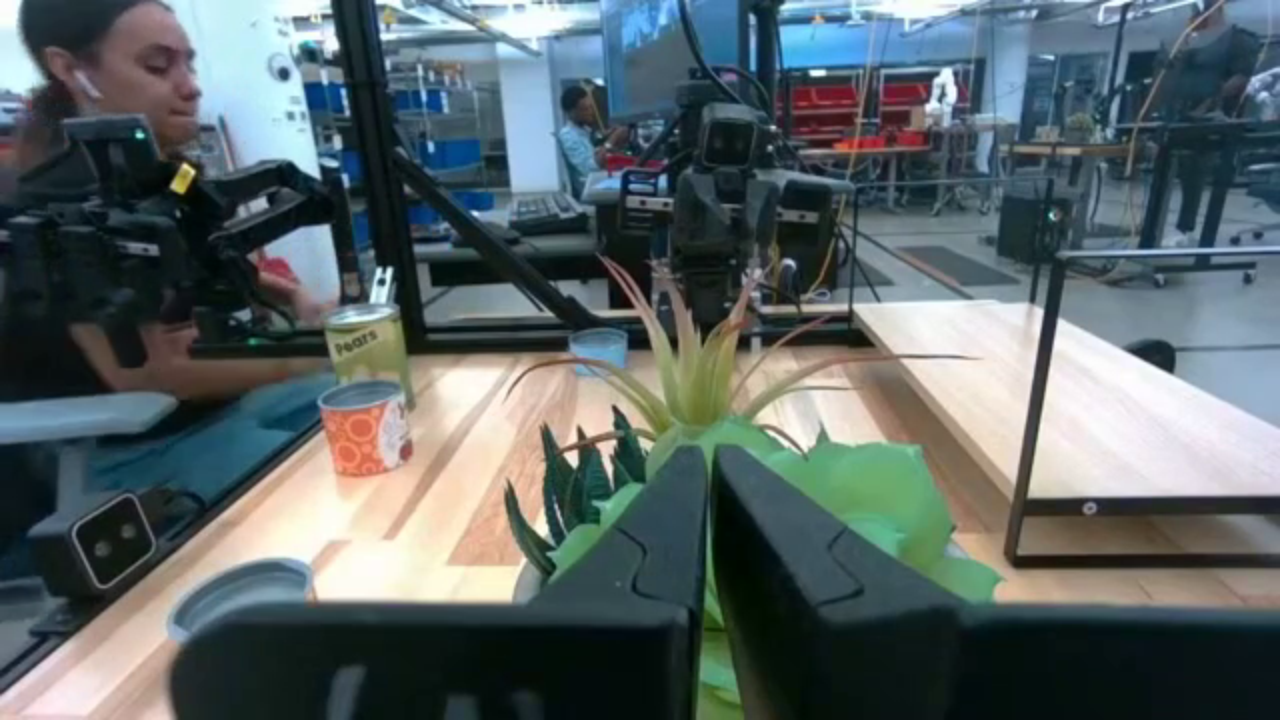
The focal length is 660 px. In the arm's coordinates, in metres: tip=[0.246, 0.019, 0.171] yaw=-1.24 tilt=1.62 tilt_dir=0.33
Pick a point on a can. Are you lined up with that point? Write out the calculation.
Can: pixel (363, 407)
Where the gripper would land if lowered straight down: below the picture
Offset right in the picture ≈ -0.232 m
Offset up in the picture ≈ 0.358 m
Picture right, in the arm's axes = (cos(yaw), sin(yaw)) = (cos(-1.24), sin(-1.24)) = (0.325, -0.946)
Picture up, in the arm's axes = (-sin(yaw), cos(yaw)) = (0.946, 0.325)
Move = offset right × picture right + offset up × picture up = -0.232 × (0.325, -0.946) + 0.358 × (0.946, 0.325) = (0.263, 0.336) m
Goal = tip + move = (0.246, 0.019) + (0.263, 0.336) = (0.509, 0.355) m
Length of the move = √(0.263² + 0.336²) = 0.427 m
Lined up (within 0.02 m)? 0.427 ≥ 0.02, so no
